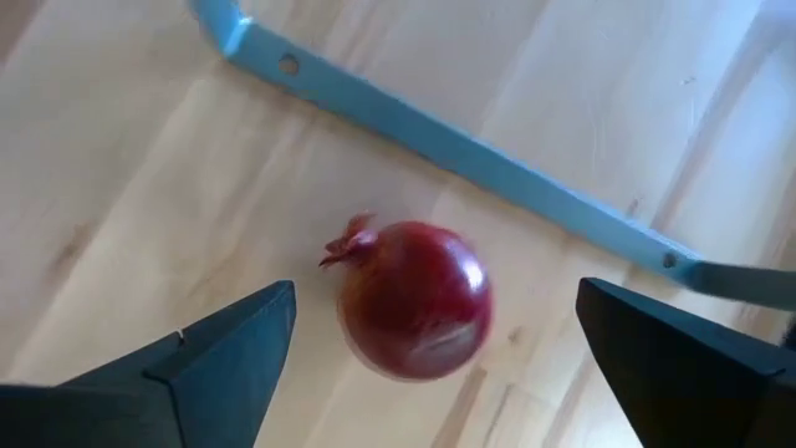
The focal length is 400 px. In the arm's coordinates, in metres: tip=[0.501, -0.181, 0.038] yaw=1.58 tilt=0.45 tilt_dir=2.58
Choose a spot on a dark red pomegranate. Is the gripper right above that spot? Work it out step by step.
Dark red pomegranate: pixel (416, 298)
Going straight down, the gripper lands at: (445, 293)
Error right in the picture ≈ -0.009 m
Error up in the picture ≈ -0.001 m
Picture right, in the arm's axes = (cos(yaw), sin(yaw)) = (cos(1.58), sin(1.58)) = (-0.009, 1.000)
Picture up, in the arm's axes = (-sin(yaw), cos(yaw)) = (-1.000, -0.009)
Move = error right × picture right + error up × picture up = -0.009 × (-0.009, 1.000) + (-0.001) × (-1.000, -0.009) = (0.001, -0.009) m
Target = tip + move = (0.501, -0.181) + (0.001, -0.009) = (0.502, -0.190) m
Length of the move = √(0.001² + (-0.009)²) = 0.009 m
Lined up (within 0.02 m)? 0.009 < 0.02, so yes
